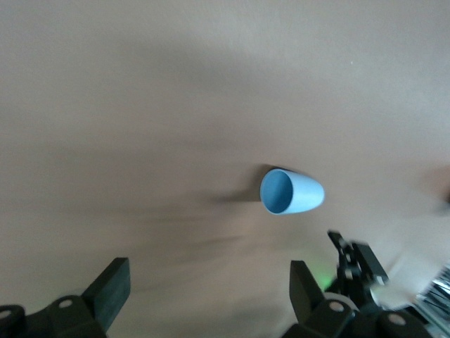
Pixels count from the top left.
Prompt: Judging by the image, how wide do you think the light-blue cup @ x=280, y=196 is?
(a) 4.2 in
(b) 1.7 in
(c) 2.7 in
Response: c

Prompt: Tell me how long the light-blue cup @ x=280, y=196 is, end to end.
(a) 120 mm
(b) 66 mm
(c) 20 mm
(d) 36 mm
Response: a

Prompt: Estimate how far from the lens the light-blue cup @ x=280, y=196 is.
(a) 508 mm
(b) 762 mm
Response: a

